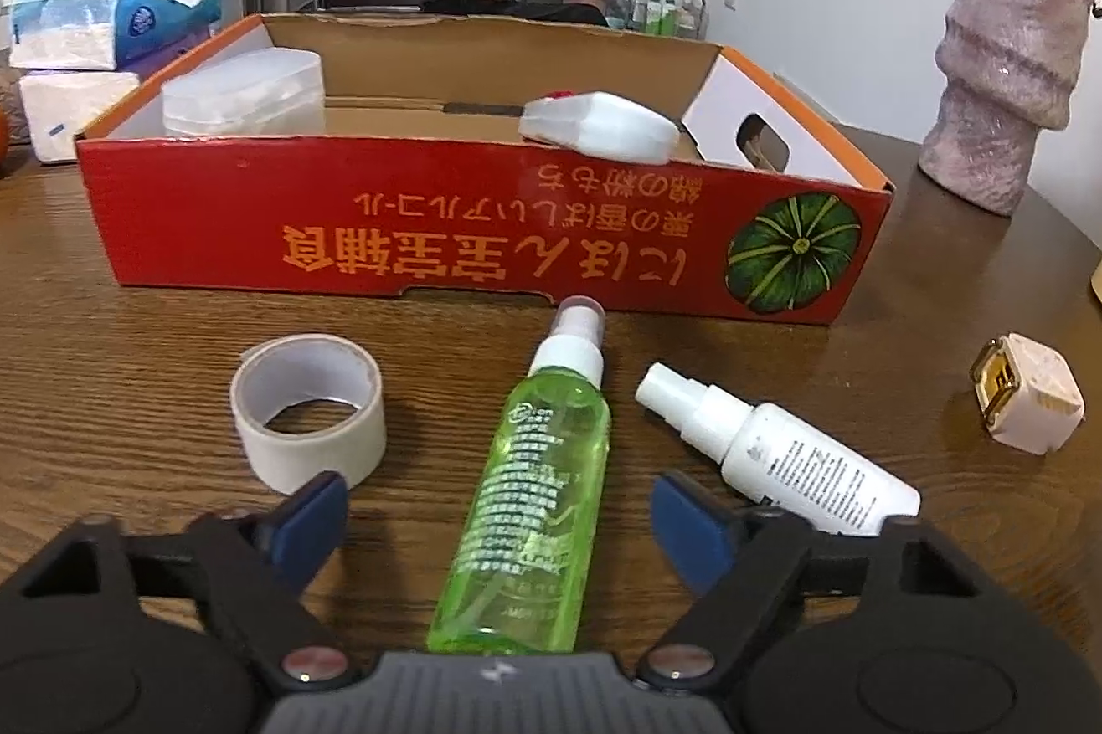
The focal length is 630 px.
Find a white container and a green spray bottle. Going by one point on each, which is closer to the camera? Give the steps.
White container: at (245, 92), depth ≈ 21.2 cm
Green spray bottle: at (538, 489), depth ≈ 14.6 cm
Comparison: 14.6 < 21.2
Closer to the camera: green spray bottle
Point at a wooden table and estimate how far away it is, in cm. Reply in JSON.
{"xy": [43, 405], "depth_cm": 18.5}
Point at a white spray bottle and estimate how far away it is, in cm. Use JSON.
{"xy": [780, 449], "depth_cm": 16.7}
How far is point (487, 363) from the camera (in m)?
0.224
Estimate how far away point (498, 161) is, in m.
0.207
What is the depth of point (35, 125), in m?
0.317
